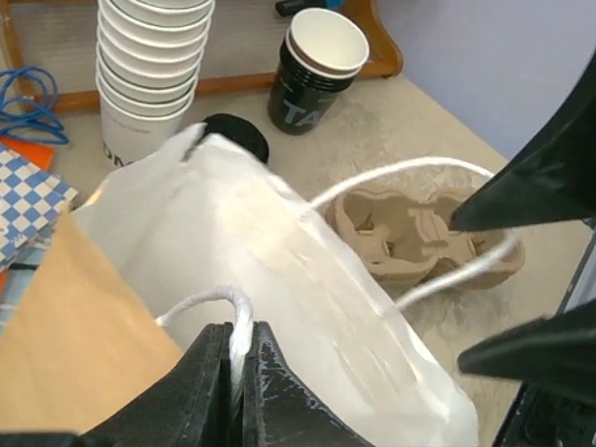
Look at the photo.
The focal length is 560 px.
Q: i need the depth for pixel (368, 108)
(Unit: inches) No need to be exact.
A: 30 in.
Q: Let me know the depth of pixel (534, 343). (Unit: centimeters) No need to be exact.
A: 22 cm.
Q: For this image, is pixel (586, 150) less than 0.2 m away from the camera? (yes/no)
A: No.
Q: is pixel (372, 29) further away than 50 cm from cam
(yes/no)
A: Yes.
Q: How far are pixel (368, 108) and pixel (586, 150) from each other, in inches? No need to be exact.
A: 21 in.
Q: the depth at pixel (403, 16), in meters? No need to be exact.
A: 0.83 m.
